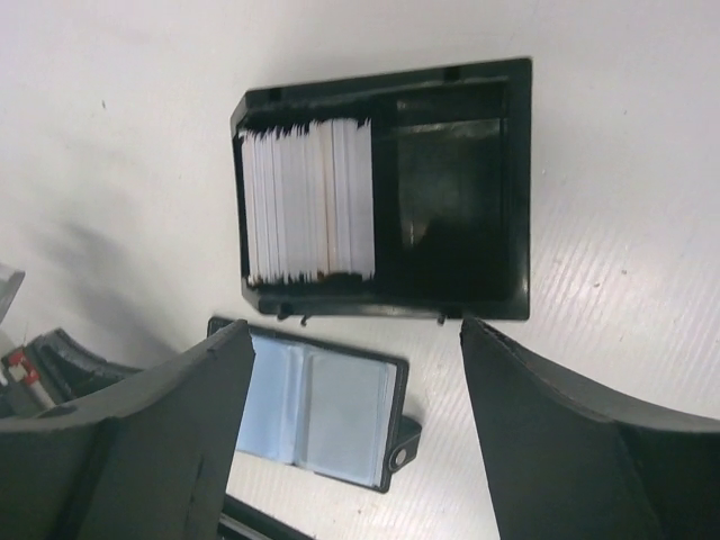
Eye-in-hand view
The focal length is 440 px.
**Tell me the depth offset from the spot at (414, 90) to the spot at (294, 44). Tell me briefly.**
Just about 3.4 in.

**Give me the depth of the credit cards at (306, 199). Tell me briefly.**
Estimated at 9.7 in.

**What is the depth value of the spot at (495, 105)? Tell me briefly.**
About 8.0 in.

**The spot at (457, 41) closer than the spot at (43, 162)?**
Yes.

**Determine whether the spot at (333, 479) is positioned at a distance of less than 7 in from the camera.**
No.

